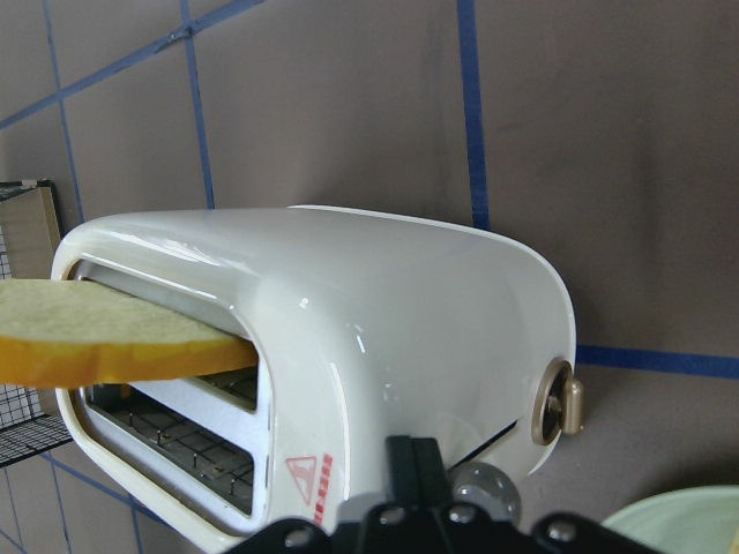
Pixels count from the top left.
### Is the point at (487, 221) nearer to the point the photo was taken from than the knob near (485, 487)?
No

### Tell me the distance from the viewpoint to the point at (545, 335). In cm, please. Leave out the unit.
23.2

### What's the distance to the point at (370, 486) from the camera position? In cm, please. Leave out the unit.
15.4

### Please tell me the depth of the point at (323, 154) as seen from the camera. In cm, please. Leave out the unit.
36.0

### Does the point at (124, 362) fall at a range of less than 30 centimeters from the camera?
Yes

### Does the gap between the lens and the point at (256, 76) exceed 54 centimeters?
No

